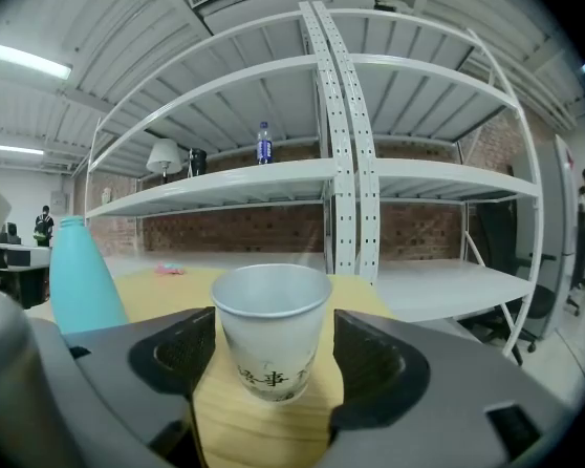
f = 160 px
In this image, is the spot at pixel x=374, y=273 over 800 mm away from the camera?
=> No.
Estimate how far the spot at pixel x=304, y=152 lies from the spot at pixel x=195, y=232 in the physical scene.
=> 1094 mm.
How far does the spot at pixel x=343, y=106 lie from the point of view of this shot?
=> 378 mm.
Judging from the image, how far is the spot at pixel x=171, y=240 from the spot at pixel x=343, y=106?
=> 1643 mm.
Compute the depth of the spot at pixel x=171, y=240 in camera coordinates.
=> 1266 mm.
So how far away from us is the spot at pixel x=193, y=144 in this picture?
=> 882 mm.
